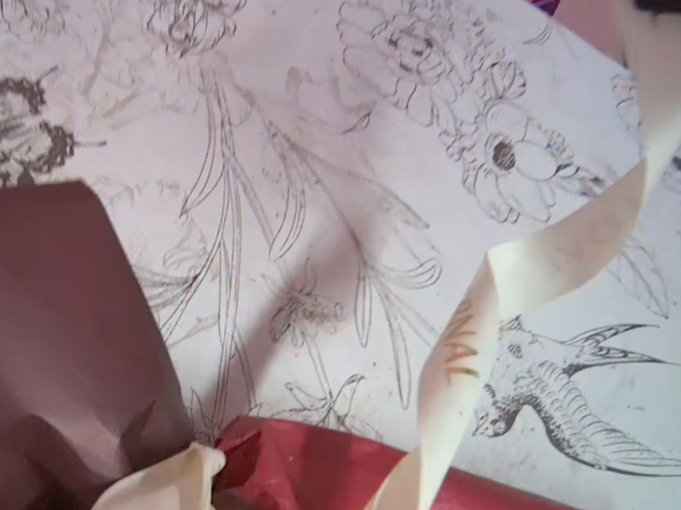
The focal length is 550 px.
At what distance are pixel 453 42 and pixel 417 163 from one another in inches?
4.66

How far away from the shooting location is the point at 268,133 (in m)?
0.29

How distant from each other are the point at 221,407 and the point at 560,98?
1.090ft

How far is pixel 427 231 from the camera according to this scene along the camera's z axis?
0.31 metres

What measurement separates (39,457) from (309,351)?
0.14 meters

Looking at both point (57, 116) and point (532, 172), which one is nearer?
point (57, 116)

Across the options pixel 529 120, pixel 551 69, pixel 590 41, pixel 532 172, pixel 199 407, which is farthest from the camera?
pixel 590 41

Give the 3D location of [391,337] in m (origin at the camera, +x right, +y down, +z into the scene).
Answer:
(0.020, 0.036, 0.265)

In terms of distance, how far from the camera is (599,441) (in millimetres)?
296

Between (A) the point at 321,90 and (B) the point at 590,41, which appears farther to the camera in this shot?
(B) the point at 590,41

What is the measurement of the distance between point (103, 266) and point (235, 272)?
103 mm

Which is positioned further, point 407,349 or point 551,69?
point 551,69

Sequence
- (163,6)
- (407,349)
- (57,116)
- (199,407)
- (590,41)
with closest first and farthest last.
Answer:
(199,407) → (57,116) → (407,349) → (163,6) → (590,41)

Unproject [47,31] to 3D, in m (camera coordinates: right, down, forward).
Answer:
(-0.142, -0.104, 0.253)

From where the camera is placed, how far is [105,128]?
241 mm

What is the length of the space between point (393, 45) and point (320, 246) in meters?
0.17

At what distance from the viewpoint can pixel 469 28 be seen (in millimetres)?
436

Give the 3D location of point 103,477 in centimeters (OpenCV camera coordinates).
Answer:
(-5.3, 4.7, 11.2)

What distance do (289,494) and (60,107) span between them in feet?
0.62

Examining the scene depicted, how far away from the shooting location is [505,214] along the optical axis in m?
0.35

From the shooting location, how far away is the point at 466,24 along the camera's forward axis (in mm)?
437

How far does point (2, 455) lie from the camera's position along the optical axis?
9.8 centimetres

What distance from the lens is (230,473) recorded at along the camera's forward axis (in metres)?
0.15
